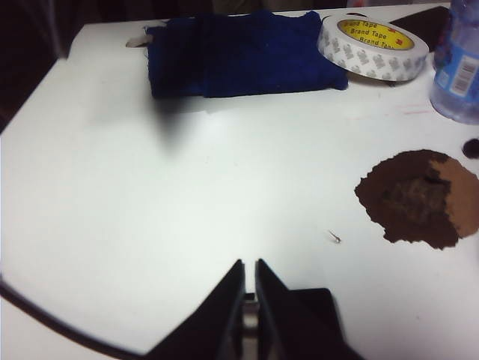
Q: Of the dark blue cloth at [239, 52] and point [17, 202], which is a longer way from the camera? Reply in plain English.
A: Out of the dark blue cloth at [239, 52] and point [17, 202], the one further from the camera is the dark blue cloth at [239, 52].
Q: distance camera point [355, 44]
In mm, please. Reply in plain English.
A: From the viewpoint of this photo, point [355, 44] is 329 millimetres away.
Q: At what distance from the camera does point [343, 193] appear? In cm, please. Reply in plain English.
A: Point [343, 193] has a depth from the camera of 24.4 centimetres.
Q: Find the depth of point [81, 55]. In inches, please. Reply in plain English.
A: The estimated depth of point [81, 55] from the camera is 17.0 inches.
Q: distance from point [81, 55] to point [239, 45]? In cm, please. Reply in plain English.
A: In the real scene, point [81, 55] and point [239, 45] are separated by 20.3 centimetres, point to point.
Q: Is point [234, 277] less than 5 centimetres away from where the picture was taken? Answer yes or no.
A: No
